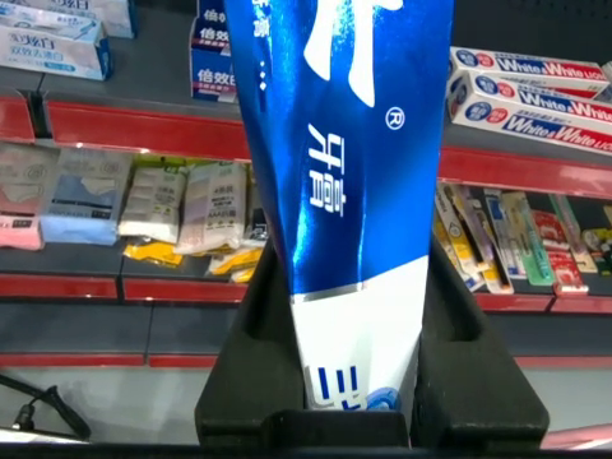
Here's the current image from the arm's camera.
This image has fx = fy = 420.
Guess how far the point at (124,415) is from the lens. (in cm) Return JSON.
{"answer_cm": 106.2}
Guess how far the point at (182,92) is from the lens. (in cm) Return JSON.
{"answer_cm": 39.7}
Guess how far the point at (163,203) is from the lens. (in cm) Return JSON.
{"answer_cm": 76.3}
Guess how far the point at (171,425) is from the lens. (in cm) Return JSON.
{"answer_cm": 107.4}
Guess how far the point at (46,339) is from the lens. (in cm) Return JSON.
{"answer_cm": 102.1}
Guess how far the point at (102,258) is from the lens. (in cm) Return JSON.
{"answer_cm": 73.1}
